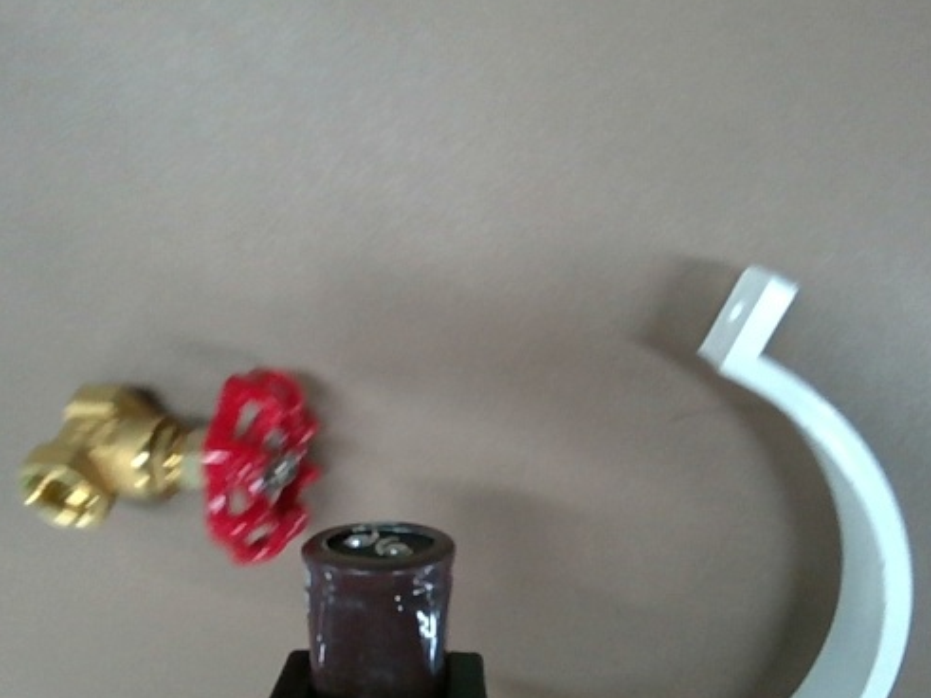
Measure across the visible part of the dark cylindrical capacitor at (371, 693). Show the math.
Actual size ≈ 2.4 cm
Edges: (317, 693), (442, 693)
Size in the image = 442 − 317 = 125 px
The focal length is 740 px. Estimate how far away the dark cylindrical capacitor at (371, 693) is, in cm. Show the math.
Distance from the camera = focal length × actual size ÷ size in the image = 740 × 2.4 ÷ 125 = 14.2 cm
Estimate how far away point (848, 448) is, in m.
0.186
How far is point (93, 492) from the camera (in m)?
0.196
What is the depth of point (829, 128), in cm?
18.7
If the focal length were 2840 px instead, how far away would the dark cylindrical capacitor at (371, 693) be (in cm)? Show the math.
Distance from the camera = focal length × actual size ÷ size in the image = 2840 × 2.4 ÷ 125 = 54.5 cm
